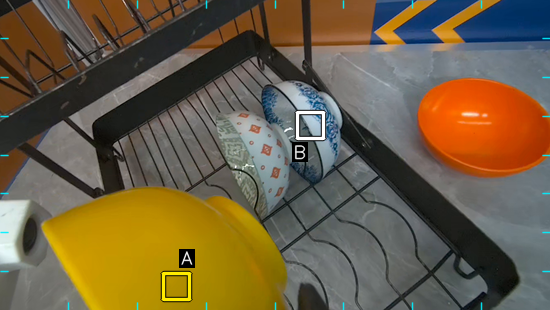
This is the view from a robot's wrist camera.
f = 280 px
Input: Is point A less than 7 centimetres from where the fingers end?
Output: yes
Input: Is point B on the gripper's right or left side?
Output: right
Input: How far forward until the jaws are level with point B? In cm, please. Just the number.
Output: 18.0
